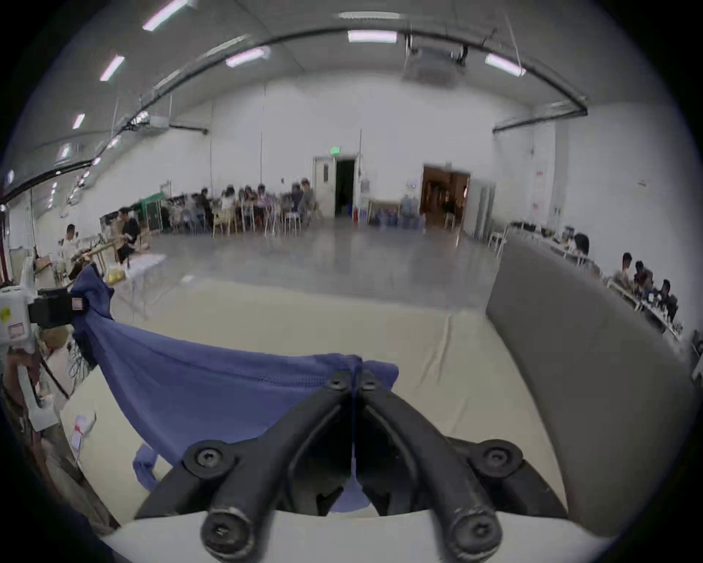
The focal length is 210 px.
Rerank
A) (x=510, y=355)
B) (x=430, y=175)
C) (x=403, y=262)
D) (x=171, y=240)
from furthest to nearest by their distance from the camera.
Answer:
(x=430, y=175) → (x=171, y=240) → (x=403, y=262) → (x=510, y=355)

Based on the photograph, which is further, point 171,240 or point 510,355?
point 171,240

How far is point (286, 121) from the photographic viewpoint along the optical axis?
5.415m

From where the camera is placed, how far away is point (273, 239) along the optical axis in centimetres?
442.9

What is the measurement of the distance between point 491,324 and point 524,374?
406 mm

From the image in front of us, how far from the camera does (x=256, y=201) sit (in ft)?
15.203

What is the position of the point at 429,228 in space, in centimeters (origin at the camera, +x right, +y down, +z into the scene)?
(264.7, -180.4, 660.2)

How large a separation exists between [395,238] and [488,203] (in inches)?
127.44

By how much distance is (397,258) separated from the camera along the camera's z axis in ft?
12.089

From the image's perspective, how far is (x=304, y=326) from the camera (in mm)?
982

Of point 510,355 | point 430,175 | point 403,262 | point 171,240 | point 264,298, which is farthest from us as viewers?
point 430,175

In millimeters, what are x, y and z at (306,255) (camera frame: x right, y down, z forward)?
(-796, -465, 3585)

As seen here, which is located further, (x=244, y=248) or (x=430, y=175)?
(x=430, y=175)

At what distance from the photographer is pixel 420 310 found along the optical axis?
1146mm

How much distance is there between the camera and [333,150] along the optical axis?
19.067ft

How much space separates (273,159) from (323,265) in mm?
5369

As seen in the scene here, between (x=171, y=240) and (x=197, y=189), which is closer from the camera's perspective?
(x=171, y=240)

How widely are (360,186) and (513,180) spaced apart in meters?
5.504

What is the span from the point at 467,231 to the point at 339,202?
4387 millimetres

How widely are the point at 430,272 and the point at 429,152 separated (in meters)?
4.697

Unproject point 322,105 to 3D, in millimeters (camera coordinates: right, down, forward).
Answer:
(-929, -5674, 5114)

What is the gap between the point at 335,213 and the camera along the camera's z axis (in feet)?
23.018

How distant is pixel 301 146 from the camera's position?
5823mm
